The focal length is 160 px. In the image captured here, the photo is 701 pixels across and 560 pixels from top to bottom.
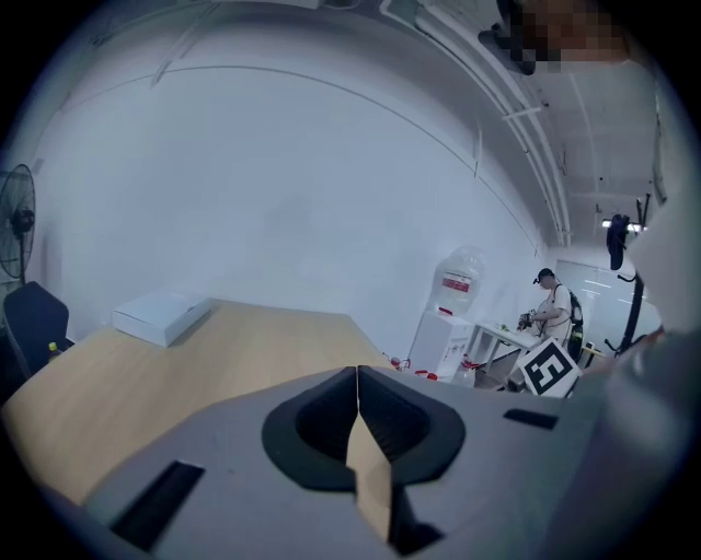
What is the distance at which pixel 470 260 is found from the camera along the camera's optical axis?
976mm

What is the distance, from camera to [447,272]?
1094mm

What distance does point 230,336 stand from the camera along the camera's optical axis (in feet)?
1.526

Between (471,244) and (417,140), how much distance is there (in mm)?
976

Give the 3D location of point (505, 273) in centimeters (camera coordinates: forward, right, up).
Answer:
(168.0, 196.5, 8.9)

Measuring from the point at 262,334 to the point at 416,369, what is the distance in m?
1.146

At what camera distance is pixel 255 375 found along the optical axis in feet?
1.148

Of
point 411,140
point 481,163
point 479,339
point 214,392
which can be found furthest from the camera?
point 479,339

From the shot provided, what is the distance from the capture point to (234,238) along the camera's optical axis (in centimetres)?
68.8

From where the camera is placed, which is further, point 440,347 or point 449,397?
point 440,347

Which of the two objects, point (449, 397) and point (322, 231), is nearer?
point (449, 397)

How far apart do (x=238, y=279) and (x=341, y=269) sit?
540 millimetres

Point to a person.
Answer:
(552,306)

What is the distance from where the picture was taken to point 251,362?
0.388 meters

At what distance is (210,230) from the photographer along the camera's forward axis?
635 mm

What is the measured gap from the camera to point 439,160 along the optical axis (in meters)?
1.004

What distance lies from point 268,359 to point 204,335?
242mm

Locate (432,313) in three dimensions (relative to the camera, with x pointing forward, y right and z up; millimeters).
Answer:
(1134, 583, -240)

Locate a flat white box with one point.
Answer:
(162, 318)
